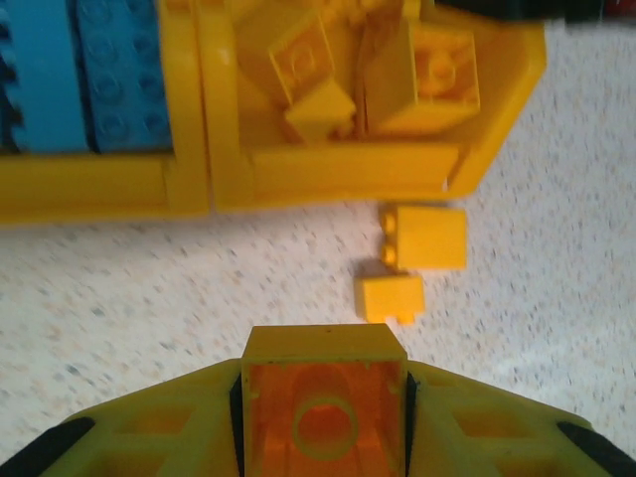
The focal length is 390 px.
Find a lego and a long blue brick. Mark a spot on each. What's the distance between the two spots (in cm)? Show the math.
Lego: pixel (424, 236), depth ≈ 19.3 cm
Long blue brick: pixel (117, 29), depth ≈ 14.3 cm
Gap across the image ≈ 15.0 cm
Depth gap = 19.3 - 14.3 = 5.0 cm
Distance = √(gap across the image² + depth gap²) = √(15.0² + 5.0²) = 15.8 cm
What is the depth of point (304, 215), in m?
0.195
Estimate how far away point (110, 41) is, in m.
0.142
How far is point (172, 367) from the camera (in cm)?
17.7
